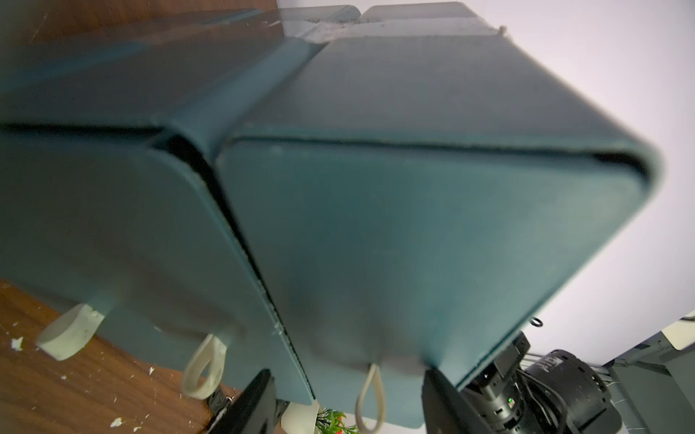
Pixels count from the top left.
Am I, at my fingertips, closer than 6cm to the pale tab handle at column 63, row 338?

no

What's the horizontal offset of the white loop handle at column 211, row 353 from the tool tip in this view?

left 2.4in

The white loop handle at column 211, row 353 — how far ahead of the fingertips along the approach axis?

approx. 0.5in

